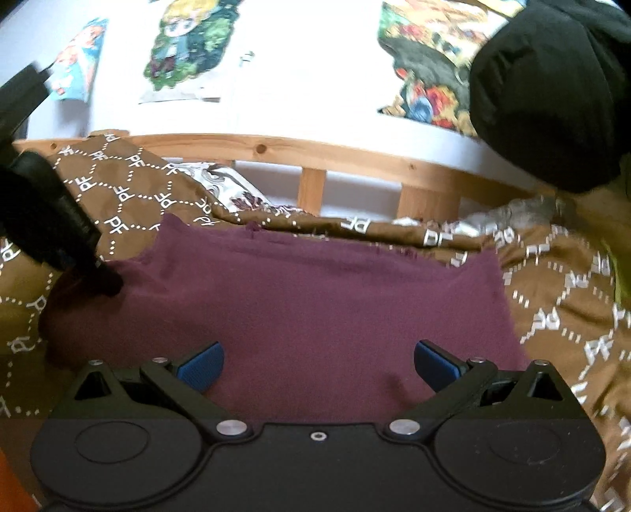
From the lens, the point at (507, 121) is about 10.6 in away.
The distance from the camera to the point at (186, 371) is 3.7 in.
From the lens, the point at (439, 123) is about 20.7 in away.
Comparing the point at (506, 67) with the point at (289, 128), the object at greater depth is the point at (289, 128).
From the lens, the point at (328, 340) is about 8.9 in away.
